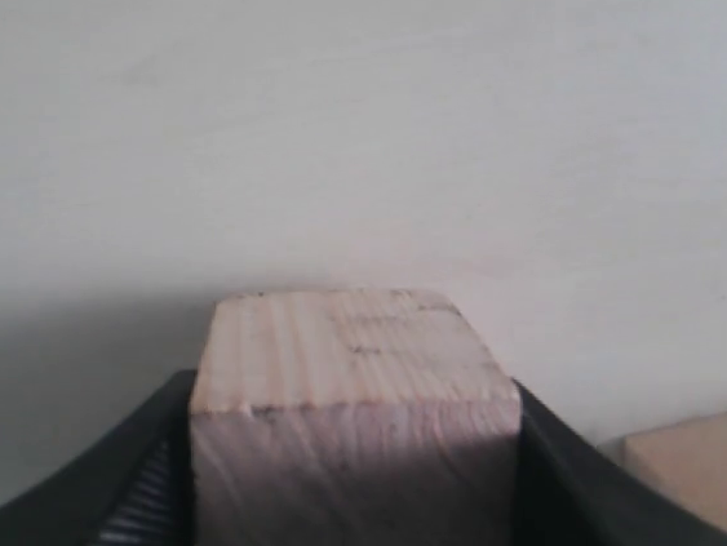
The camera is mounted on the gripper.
the spot at (182, 155) distance to camera: 0.147 meters
viewer distance to the spot at (518, 105): 0.153 meters
farther from lens, the spot at (360, 174) or the spot at (419, 431): The spot at (360, 174)
